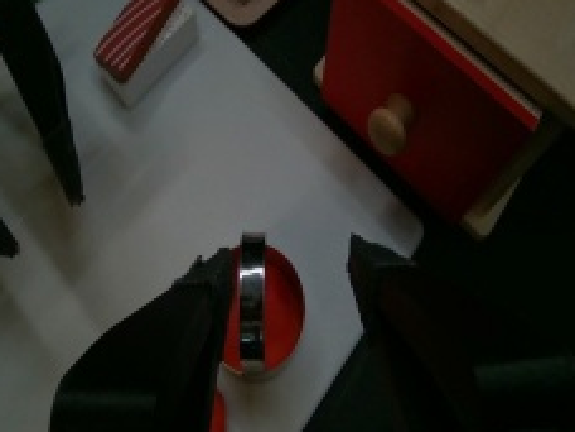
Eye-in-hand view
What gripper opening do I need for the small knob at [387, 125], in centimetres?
~2.2 cm
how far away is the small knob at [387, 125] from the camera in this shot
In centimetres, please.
~21.8 cm
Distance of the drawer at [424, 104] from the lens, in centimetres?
~21.3 cm
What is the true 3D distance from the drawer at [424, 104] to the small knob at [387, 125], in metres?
~0.021 m
